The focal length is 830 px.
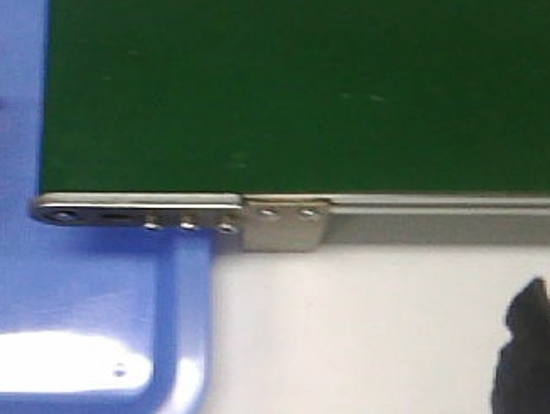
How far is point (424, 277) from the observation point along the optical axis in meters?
0.375

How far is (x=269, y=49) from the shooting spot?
0.325m

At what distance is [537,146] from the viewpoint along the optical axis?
0.317 meters

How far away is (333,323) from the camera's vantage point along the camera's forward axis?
1.202 feet

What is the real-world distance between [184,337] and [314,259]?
2.86 inches

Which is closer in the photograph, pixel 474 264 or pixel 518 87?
pixel 518 87

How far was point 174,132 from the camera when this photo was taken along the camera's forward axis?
12.32 inches

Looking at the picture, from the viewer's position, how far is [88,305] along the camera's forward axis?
0.358 m

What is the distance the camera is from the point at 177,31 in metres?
0.326

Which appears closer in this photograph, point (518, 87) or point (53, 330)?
point (518, 87)

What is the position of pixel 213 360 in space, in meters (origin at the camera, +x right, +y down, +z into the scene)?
(-0.027, 0.066, 0.358)

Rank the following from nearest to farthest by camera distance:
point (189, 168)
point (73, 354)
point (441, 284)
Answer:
point (189, 168), point (73, 354), point (441, 284)

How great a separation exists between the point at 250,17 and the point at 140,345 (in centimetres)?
14.6

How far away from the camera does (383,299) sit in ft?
1.217

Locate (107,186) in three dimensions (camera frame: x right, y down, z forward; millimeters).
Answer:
(-63, -8, 305)

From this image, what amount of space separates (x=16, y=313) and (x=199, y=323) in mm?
83

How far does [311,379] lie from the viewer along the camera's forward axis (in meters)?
0.359

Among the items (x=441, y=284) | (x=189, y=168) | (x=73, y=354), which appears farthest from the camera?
(x=441, y=284)

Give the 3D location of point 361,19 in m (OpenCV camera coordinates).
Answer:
(0.035, -0.075, 0.330)

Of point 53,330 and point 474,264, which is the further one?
point 474,264

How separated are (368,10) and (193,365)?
159 mm

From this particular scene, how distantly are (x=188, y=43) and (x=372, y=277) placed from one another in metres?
0.133

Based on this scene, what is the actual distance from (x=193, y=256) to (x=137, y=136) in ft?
0.198
